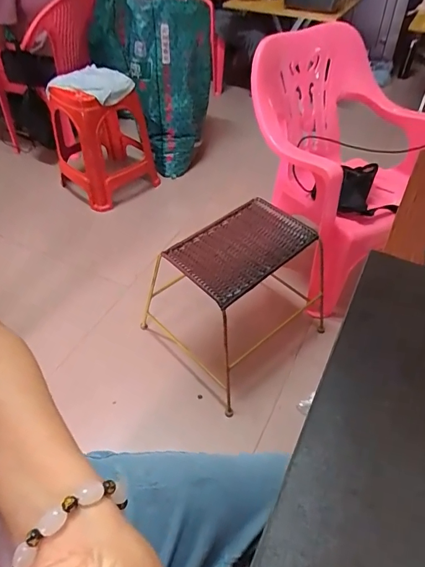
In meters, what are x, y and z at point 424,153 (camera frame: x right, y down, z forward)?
(0.511, -0.313, 0.999)

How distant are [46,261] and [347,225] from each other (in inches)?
54.74

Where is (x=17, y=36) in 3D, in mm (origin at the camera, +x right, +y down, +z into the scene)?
(-698, -887, 1484)

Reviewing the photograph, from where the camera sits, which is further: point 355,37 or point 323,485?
point 355,37

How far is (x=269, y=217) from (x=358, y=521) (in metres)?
0.879

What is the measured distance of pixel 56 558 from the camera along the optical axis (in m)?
0.201

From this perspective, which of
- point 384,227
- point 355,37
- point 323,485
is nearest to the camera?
point 323,485

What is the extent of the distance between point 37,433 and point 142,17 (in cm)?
150.2

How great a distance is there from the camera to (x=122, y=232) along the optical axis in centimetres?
179.6

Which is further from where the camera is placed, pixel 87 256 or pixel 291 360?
pixel 87 256

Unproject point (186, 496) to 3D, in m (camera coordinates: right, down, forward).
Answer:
(-0.029, 0.238, 0.462)

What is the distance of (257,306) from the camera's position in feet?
4.046

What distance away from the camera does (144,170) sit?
1.653 meters

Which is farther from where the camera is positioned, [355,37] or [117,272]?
[117,272]

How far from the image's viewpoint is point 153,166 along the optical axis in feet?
5.486

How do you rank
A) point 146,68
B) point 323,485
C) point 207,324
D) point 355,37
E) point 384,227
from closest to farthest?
1. point 323,485
2. point 355,37
3. point 384,227
4. point 207,324
5. point 146,68

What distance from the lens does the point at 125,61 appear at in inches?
69.31

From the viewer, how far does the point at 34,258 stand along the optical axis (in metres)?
1.929

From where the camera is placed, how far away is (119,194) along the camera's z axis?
165.7 centimetres

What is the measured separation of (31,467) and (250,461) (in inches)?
12.62

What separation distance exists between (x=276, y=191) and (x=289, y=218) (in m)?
0.254

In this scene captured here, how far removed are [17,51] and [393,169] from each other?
4.569ft

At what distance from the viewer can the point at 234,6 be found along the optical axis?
2.011 meters
